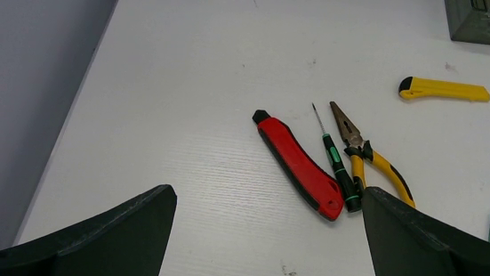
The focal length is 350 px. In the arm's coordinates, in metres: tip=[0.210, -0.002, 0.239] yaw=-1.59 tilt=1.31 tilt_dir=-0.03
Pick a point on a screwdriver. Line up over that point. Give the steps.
Screwdriver: at (352, 200)
Spot straight below the gripper: (259, 262)
Offset right in the picture ~ 0.097 m
Offset up in the picture ~ 0.063 m
Picture right, in the arm's axes = (cos(yaw), sin(yaw)) = (cos(-1.59), sin(-1.59)) = (-0.019, -1.000)
Picture up, in the arm's axes = (-sin(yaw), cos(yaw)) = (1.000, -0.019)
Move = offset right * picture right + offset up * picture up = 0.097 * (-0.019, -1.000) + 0.063 * (1.000, -0.019) = (0.061, -0.098) m
New position = tip + move = (0.210, -0.002) + (0.061, -0.098) = (0.271, -0.100) m
Distance to move = sqrt(0.061**2 + (-0.098)**2) = 0.115 m
Lined up to begin with (within 0.02 m)? 0.115 >= 0.02, so no
